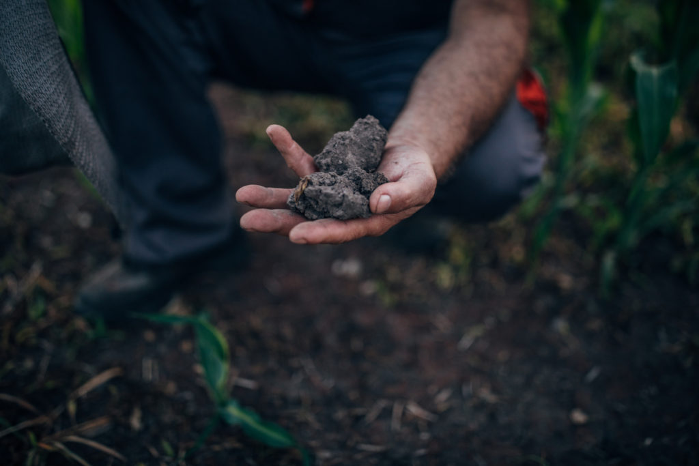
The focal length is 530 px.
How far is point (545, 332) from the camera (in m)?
0.69
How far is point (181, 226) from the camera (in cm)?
69.8
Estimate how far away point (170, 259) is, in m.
0.69
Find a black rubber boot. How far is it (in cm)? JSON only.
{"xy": [151, 282], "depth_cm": 69.8}
